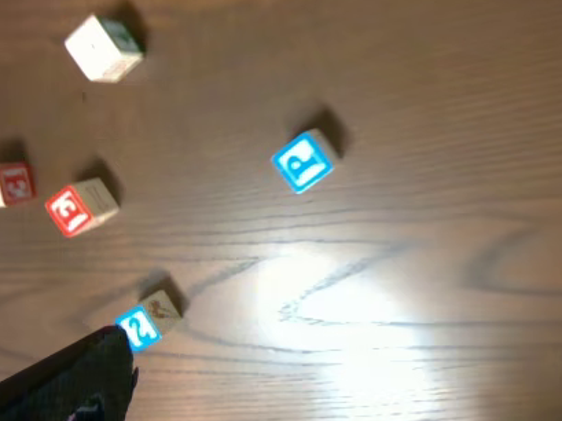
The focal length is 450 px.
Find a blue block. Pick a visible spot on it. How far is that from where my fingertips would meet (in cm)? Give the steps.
Where the fingertips would meet: pixel (341, 358), depth: about 9.5 cm
Blue block: pixel (143, 333), depth: about 33.2 cm
Forward = object depth - fingertip depth = 33.2 - 9.5 = 23.7 cm
Right of the fingertips: about -14.8 cm
Down from the fingertips: about 6.9 cm
Straight-line distance = sqrt(forward^2 + right^2 + down^2) = sqrt(23.7^2 + (-14.8)^2 + 6.9^2) = 28.8 cm
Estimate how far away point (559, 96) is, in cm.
27.8
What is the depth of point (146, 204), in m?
0.344
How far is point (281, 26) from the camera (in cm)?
29.9
